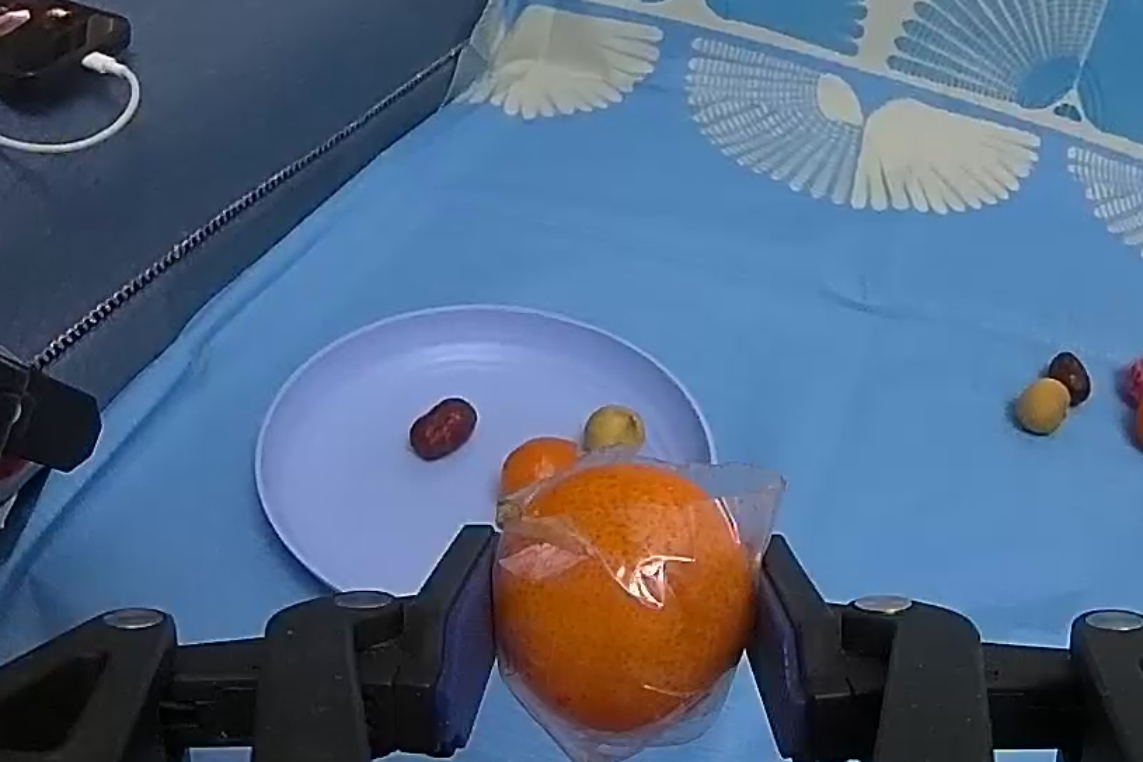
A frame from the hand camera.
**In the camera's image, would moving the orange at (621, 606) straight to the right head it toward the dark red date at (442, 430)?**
no

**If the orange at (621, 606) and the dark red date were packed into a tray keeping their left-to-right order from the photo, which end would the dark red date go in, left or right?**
left

